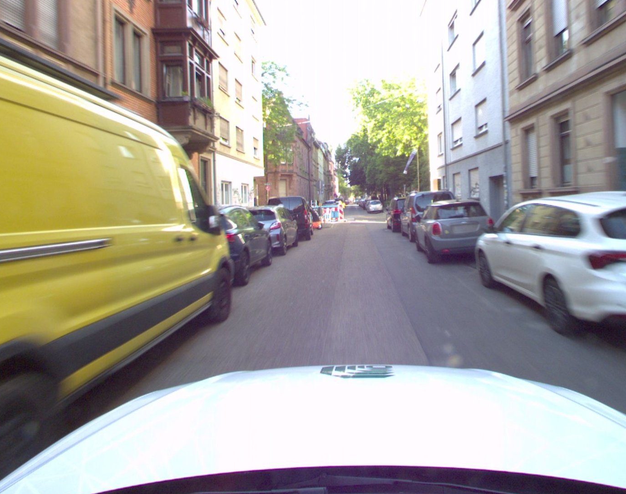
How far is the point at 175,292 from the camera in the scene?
4.45 meters

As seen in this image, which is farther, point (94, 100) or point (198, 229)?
point (198, 229)

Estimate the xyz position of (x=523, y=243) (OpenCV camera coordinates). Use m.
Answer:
(2.77, -0.05, 5.55)

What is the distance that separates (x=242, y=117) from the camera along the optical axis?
26.1 m

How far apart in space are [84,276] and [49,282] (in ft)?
1.11

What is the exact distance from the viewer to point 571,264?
444cm

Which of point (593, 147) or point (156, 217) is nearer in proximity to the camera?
point (156, 217)

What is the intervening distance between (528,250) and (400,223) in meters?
14.2

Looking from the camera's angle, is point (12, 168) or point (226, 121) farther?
point (226, 121)

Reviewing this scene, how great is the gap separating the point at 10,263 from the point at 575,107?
1163 cm

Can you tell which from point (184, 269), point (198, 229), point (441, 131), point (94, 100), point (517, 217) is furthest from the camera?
point (441, 131)

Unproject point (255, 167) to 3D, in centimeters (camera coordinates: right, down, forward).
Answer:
(-366, -534, 2934)

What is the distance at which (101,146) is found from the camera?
3.37 metres

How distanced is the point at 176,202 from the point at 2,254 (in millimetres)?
2357

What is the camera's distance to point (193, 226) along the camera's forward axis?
5.12 meters

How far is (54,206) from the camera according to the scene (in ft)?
9.24

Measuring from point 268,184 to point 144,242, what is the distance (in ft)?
124

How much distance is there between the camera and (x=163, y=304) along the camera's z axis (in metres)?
4.24

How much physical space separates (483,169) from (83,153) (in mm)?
17397

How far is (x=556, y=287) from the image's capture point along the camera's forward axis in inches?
187

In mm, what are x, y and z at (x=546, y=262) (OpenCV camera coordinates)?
(2695, 167, 4870)

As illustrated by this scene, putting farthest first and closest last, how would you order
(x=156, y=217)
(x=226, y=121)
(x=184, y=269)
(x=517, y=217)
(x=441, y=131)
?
(x=441, y=131), (x=226, y=121), (x=517, y=217), (x=184, y=269), (x=156, y=217)

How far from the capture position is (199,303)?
536 centimetres
